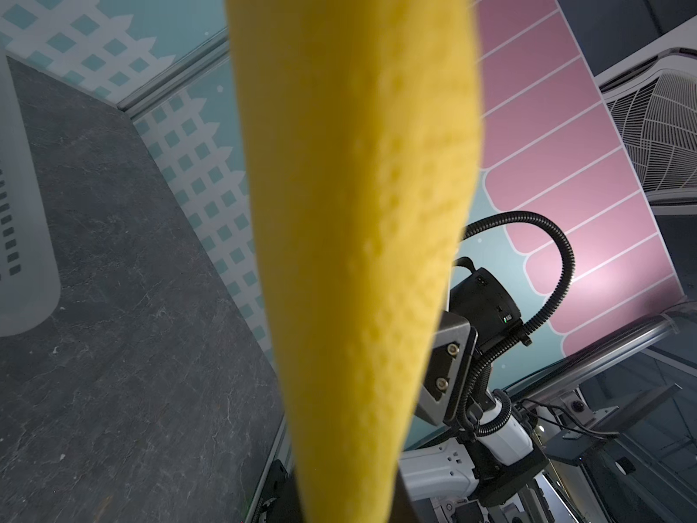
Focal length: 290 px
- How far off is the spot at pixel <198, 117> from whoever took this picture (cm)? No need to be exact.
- Depth: 67 cm.
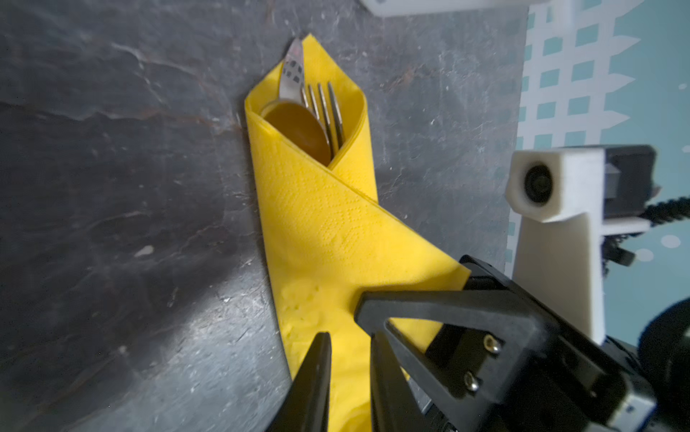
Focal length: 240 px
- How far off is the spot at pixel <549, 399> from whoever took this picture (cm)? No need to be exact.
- Depth: 10 cm.
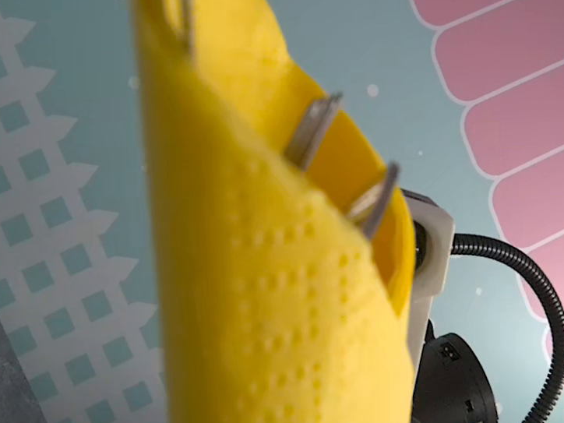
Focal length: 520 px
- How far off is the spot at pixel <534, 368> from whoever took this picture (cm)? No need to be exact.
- Depth: 70 cm.
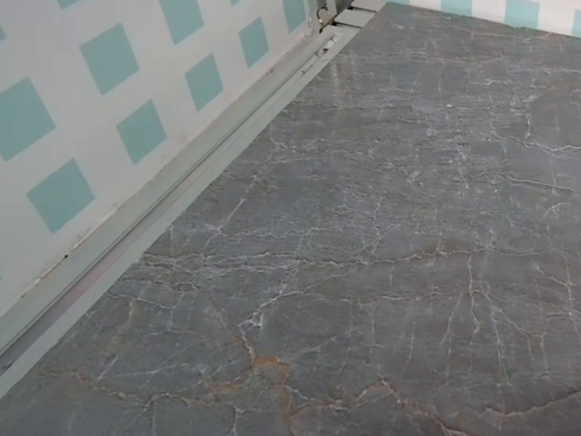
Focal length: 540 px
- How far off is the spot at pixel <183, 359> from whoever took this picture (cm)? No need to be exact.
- Depth: 25 cm.
